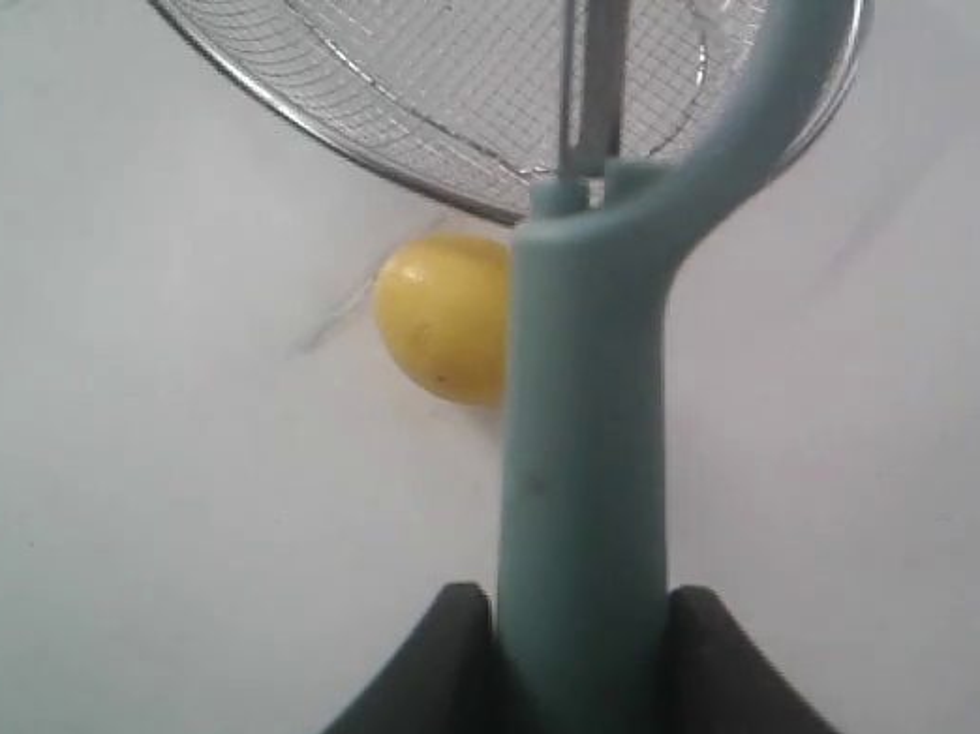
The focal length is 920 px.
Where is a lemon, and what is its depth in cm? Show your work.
Pixel: (444, 286)
Edge pixels: (435, 392), (443, 233)
Span in pixels = sqrt((443 - 435)^2 + (392 - 233)^2) = 159 px
Real span ≈ 5.5 cm
Distance from the camera = focal length * real span / span in pixels = 920 * 5.5 / 159 = 31.8 cm
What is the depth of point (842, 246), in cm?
37.2
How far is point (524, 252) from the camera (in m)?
0.102
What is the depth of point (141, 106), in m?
0.369
